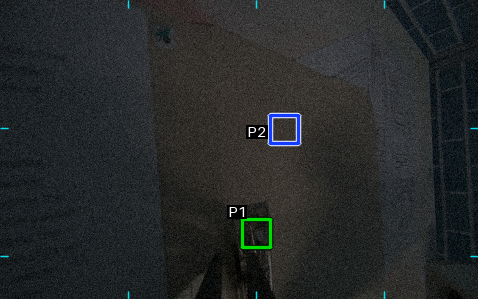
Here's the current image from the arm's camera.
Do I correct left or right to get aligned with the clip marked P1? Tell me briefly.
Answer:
Right.
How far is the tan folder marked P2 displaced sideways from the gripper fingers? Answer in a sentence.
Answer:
My estimate is 0.042 m to the right.
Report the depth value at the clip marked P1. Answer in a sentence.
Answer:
That's 0.111 m.
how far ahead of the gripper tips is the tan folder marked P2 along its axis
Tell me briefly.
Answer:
0.066 m.
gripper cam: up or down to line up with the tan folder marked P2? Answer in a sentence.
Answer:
Head up to aim at the tan folder marked P2.
